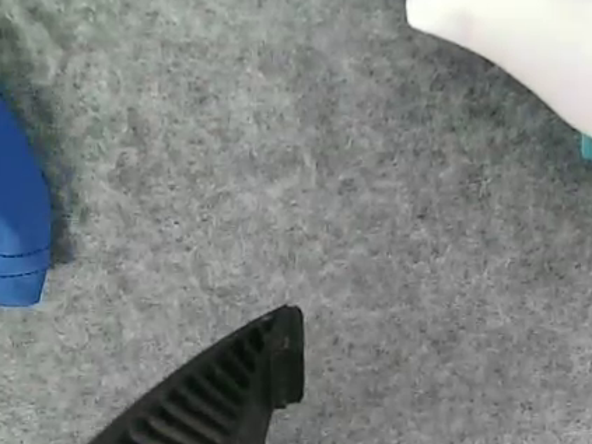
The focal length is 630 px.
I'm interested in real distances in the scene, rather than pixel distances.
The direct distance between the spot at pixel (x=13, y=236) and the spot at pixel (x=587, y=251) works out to 17.6 cm.
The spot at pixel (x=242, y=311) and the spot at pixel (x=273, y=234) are 3.0 cm apart.
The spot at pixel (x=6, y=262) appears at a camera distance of 18.8 cm.
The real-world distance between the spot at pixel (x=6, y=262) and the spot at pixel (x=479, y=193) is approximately 14.2 cm.
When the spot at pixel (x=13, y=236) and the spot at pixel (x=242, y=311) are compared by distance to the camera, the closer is the spot at pixel (x=13, y=236).
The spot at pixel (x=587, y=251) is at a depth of 20.1 cm.
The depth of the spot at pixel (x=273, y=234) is 20.5 cm.
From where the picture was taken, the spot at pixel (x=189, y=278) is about 21.2 cm away.
